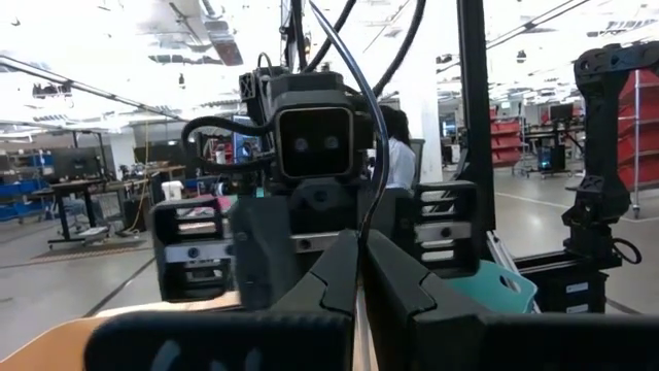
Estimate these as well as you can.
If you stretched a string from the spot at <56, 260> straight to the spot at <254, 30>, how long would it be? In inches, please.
152.5 in
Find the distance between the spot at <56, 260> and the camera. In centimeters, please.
412.0 cm
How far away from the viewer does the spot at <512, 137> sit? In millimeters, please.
5532 mm
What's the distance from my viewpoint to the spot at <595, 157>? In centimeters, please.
61.8 cm
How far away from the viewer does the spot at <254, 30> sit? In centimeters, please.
443.1 cm
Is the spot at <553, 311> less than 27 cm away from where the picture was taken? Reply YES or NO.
NO
